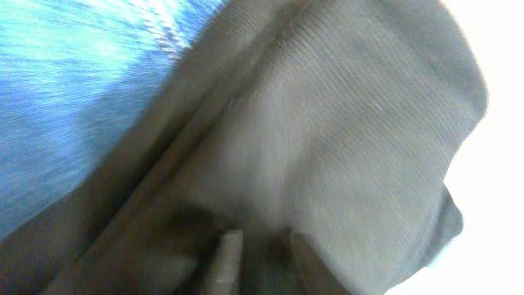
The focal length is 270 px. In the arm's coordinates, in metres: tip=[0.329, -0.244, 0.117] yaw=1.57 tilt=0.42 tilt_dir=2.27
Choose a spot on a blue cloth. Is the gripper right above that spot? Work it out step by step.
Blue cloth: pixel (90, 50)
Going straight down, the gripper lands at: (254, 231)
Error right in the image: about -0.057 m
Error up in the image: about 0.068 m
Image right, in the arm's axes = (cos(yaw), sin(yaw)) = (cos(1.57), sin(1.57)) = (0.001, 1.000)
Image up, in the arm's axes = (-sin(yaw), cos(yaw)) = (-1.000, 0.001)
Move = error right * image right + error up * image up = -0.057 * (0.001, 1.000) + 0.068 * (-1.000, 0.001) = (-0.068, -0.057) m
Goal = tip + move = (0.329, -0.244) + (-0.068, -0.057) = (0.261, -0.301) m
Length of the move = sqrt((-0.068)^2 + (-0.057)^2) = 0.089 m
Lined up (within 0.02 m)? 0.089 >= 0.02, so no
